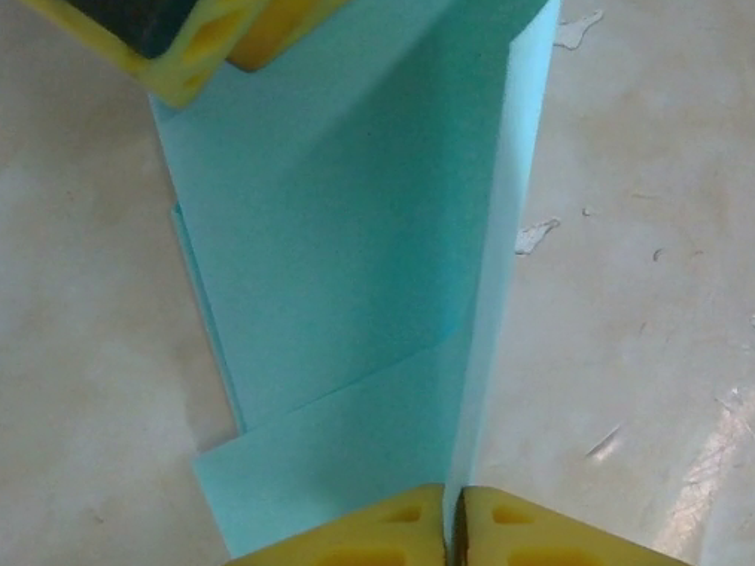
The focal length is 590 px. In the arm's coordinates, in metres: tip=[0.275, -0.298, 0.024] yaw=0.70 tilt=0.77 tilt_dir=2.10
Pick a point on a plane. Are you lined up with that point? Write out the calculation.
Plane: at (359, 237)
Where the gripper would land, going straight down: (448, 512)
Error right in the picture ≈ -0.018 m
Error up in the picture ≈ 0.050 m
Picture right, in the arm's axes = (cos(yaw), sin(yaw)) = (cos(0.70), sin(0.70)) = (0.765, 0.644)
Picture up, in the arm's axes = (-sin(yaw), cos(yaw)) = (-0.644, 0.765)
Move = error right × picture right + error up × picture up = -0.018 × (0.765, 0.644) + 0.050 × (-0.644, 0.765) = (-0.046, 0.027) m
Goal = tip + move = (0.275, -0.298) + (-0.046, 0.027) = (0.229, -0.271) m
Distance to move = √((-0.046)² + 0.027²) = 0.053 m
Lined up (within 0.02 m)? 0.053 ≥ 0.02, so no
